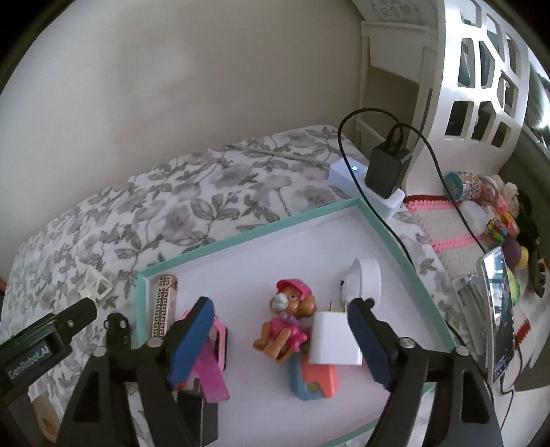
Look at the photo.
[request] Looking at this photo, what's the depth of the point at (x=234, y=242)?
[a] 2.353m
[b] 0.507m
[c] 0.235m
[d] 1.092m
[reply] c
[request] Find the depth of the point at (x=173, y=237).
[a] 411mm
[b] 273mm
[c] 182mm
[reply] b
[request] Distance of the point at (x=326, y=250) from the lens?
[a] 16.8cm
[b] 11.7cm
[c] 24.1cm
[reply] c
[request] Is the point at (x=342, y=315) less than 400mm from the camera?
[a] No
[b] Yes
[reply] b
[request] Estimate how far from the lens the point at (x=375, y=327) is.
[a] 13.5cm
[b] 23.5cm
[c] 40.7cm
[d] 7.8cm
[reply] d
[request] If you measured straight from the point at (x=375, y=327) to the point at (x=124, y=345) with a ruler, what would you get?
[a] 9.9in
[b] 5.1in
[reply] a
